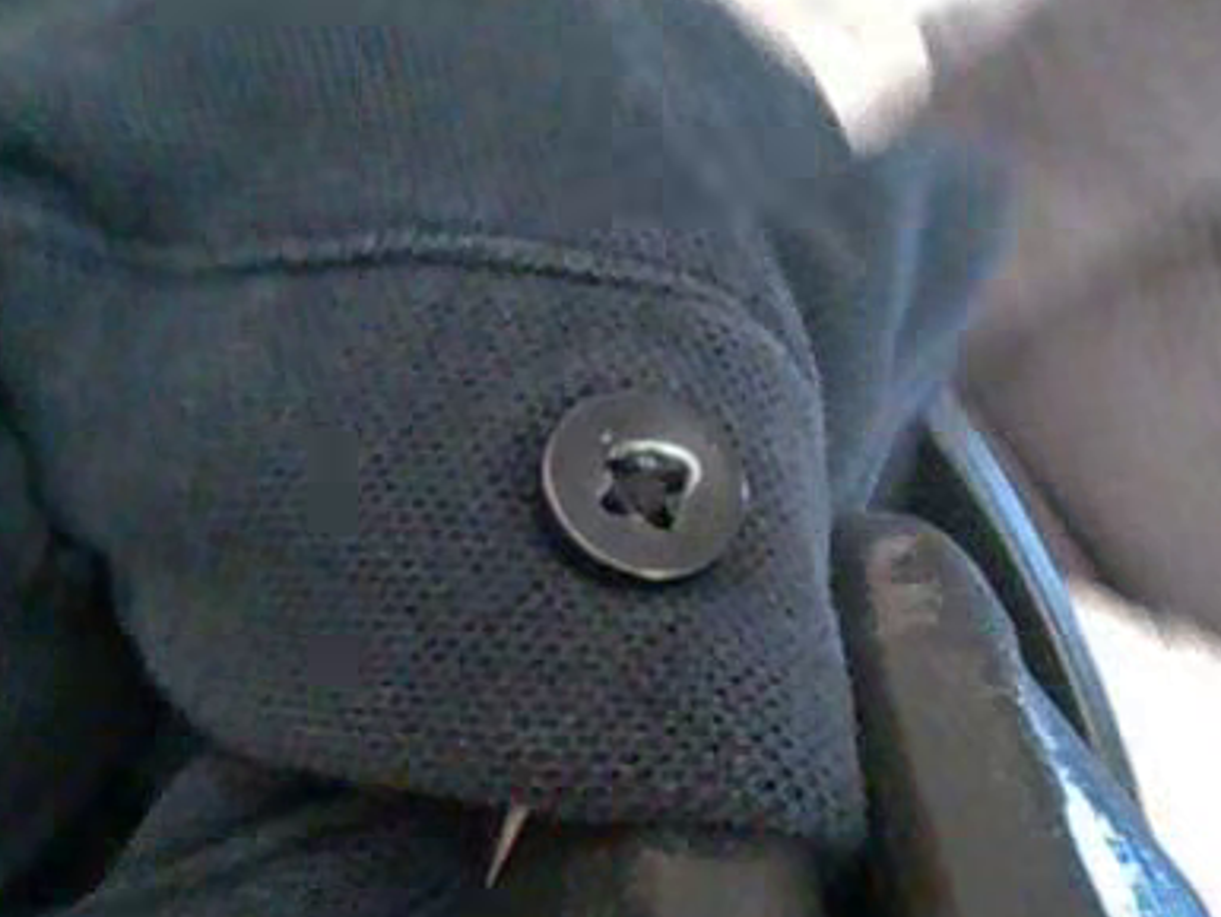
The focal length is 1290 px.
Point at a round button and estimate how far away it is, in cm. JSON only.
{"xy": [642, 474], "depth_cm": 6.7}
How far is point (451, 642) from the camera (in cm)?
6.6
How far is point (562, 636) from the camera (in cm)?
6.4
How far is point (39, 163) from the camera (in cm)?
8.9
